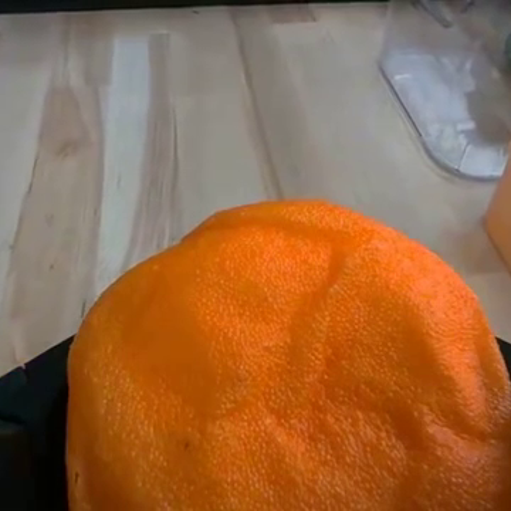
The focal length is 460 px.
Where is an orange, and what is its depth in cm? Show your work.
Position in the image: (290, 382)
Opposite edges: (70, 355), (500, 356)
Size in pixels = √((500 - 70)² + (356 - 355)²) = 430 px
Actual size ≈ 6.3 cm
Distance = focal length × actual size / size in pixels = 460 × 6.3 / 430 = 6.7 cm
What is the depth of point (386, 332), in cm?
6.5
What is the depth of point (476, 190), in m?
0.270
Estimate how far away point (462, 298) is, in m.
0.070
